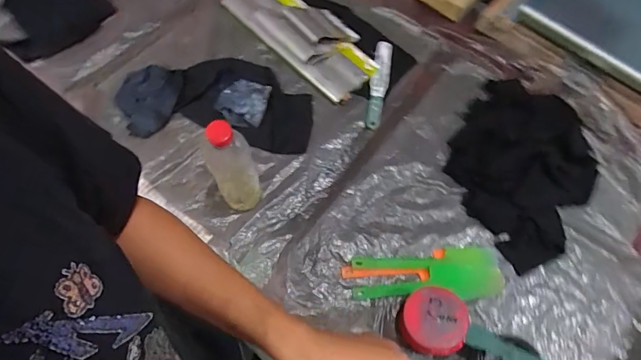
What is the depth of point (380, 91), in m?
0.804
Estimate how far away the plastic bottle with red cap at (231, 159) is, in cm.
60.9
